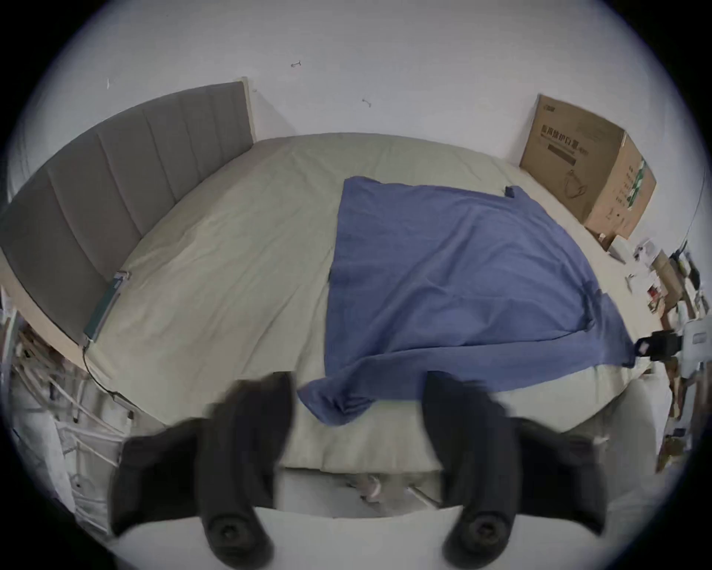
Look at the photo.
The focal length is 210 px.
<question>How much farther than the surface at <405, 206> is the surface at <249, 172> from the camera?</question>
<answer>It's 0.101m farther away.</answer>
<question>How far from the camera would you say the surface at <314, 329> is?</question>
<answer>I'd estimate 0.206m.</answer>
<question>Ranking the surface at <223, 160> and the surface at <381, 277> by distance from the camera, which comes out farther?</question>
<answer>I think the surface at <223, 160>.</answer>
